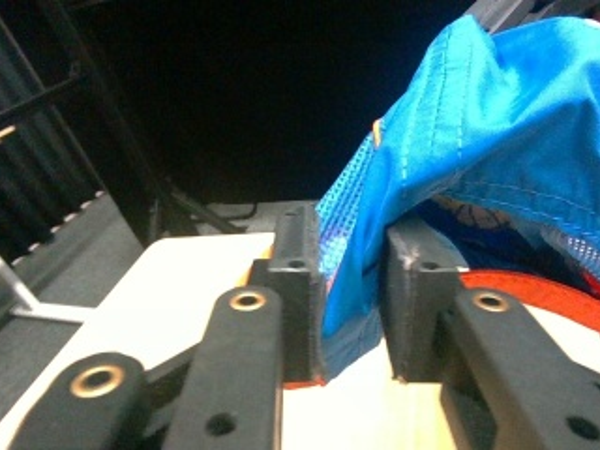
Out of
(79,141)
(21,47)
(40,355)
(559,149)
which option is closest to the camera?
(559,149)

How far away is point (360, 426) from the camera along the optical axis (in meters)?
0.342

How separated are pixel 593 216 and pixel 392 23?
3.934 ft

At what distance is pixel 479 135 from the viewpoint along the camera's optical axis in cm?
9.7

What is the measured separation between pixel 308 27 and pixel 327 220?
49.09 inches

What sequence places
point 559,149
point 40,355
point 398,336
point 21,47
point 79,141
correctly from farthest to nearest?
point 40,355 → point 79,141 → point 21,47 → point 559,149 → point 398,336

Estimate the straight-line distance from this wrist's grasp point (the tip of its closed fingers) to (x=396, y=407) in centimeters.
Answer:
28.6

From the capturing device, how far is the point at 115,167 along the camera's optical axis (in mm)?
1450

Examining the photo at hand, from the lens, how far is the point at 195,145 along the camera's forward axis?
5.180 feet

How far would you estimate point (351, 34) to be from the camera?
1191 mm

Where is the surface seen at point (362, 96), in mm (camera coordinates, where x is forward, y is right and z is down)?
(1290, 200, -408)

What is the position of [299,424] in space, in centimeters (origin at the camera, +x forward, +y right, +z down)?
(36.0, -0.1, 17.7)

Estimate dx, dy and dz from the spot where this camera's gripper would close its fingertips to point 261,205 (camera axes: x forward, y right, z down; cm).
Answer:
(177.2, -18.8, -9.9)

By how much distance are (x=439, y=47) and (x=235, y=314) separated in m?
0.098

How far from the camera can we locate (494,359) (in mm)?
58

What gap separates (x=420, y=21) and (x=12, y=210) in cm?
205.5

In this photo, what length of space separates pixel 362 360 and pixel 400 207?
0.338m

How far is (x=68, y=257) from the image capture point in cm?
202.4

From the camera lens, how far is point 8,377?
1435 millimetres

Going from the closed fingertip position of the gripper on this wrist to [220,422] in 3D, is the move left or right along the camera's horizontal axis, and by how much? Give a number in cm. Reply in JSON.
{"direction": "left", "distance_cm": 2.2}

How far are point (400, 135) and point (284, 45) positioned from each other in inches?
49.94

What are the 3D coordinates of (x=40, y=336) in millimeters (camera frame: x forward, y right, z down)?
(1578, -1001, 430)

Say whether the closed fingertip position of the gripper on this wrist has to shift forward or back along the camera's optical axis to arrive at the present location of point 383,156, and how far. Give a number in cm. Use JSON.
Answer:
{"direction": "back", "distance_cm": 2.1}

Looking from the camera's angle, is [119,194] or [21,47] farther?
[119,194]

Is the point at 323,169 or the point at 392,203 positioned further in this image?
the point at 323,169

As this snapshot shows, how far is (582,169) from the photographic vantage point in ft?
0.343
